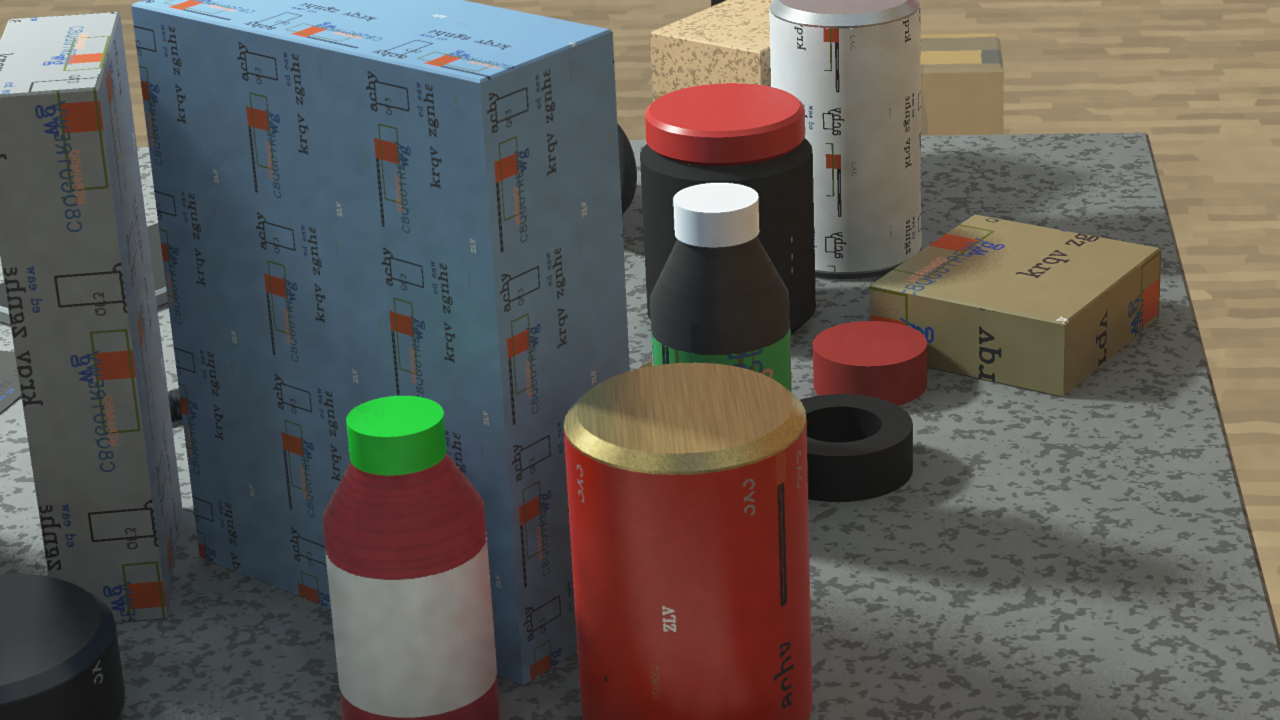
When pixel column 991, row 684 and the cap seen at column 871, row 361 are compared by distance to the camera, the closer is pixel column 991, row 684.
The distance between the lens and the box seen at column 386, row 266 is 86 centimetres.
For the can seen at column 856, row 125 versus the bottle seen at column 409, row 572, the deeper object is the can.
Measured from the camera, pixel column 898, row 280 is 111 centimetres away.
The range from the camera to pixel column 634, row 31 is 445 centimetres.
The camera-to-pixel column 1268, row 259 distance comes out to 341 centimetres.
